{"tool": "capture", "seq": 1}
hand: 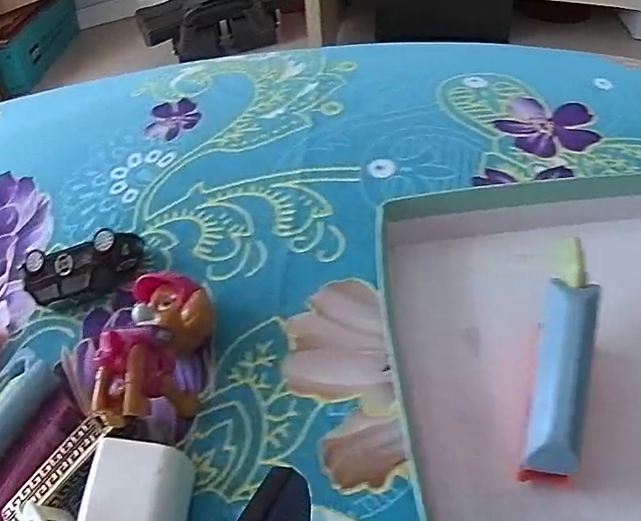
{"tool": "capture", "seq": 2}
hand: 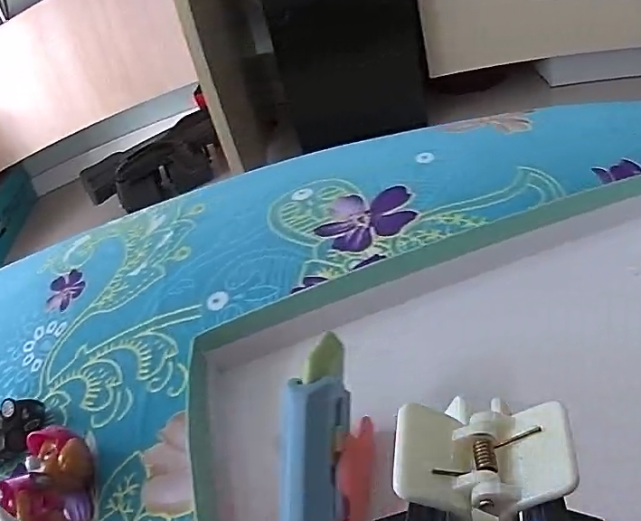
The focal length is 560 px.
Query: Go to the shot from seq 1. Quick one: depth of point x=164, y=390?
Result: ~222 mm
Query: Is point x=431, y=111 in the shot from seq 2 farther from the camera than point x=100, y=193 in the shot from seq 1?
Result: yes
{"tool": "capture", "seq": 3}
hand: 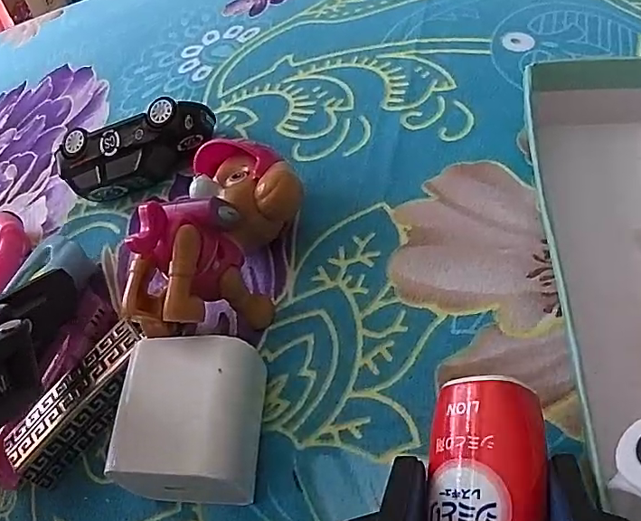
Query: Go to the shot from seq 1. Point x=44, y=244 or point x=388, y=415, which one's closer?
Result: point x=388, y=415
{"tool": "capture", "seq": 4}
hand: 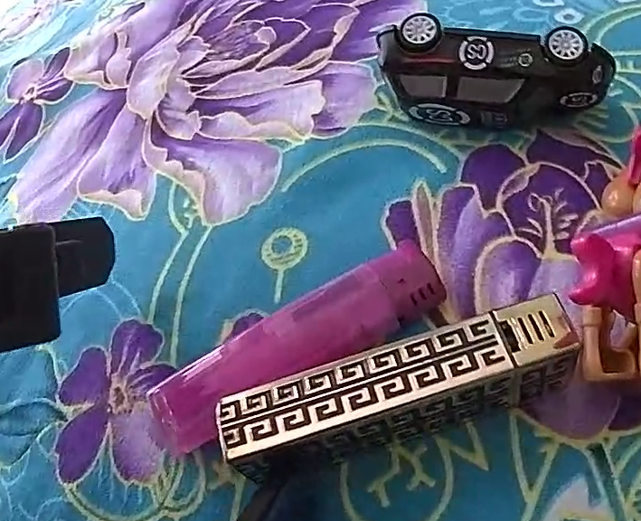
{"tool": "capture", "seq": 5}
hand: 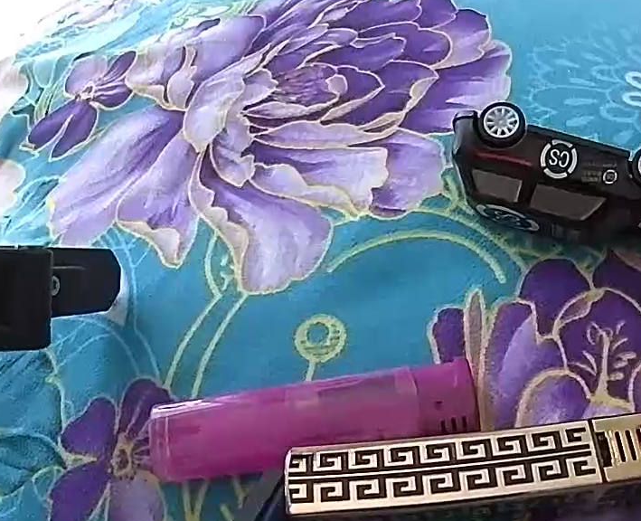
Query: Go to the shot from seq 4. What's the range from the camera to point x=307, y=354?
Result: ~131 mm
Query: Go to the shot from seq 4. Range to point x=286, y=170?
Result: ~179 mm
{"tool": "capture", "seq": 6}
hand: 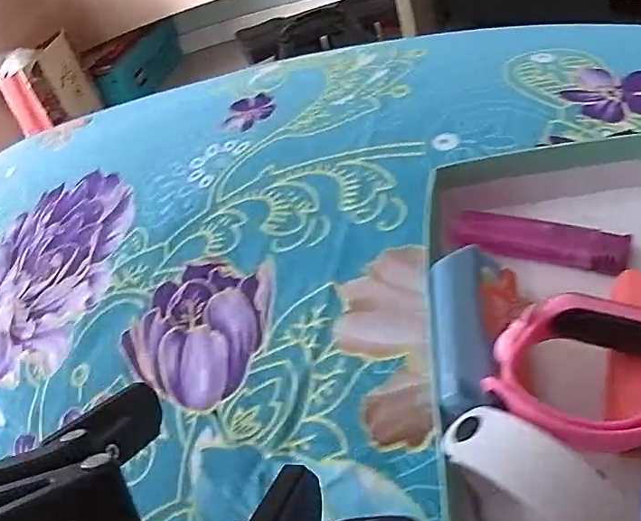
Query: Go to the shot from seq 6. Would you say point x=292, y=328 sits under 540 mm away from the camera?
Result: yes
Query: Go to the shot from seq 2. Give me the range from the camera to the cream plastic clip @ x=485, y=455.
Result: ~96 mm
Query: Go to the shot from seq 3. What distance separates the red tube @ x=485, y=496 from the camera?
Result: ~97 mm
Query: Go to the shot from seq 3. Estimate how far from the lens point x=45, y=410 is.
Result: ~165 mm
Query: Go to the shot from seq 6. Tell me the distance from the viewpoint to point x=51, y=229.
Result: ~409 mm
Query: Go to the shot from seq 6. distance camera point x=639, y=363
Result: ~159 mm
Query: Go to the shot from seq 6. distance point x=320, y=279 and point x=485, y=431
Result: ~139 mm
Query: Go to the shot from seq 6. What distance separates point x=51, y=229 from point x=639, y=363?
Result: ~414 mm
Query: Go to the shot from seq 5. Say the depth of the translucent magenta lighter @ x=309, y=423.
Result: ~124 mm
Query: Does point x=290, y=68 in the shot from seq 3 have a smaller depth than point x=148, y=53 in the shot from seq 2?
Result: yes
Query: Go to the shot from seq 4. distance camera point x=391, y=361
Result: ~114 mm
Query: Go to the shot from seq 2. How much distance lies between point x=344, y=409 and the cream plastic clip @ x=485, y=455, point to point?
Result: ~125 mm
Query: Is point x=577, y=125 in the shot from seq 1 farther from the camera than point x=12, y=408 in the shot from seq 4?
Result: yes
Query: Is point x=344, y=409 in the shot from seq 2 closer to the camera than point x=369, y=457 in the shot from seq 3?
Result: no
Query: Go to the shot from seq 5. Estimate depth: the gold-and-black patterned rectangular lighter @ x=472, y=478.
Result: ~101 mm
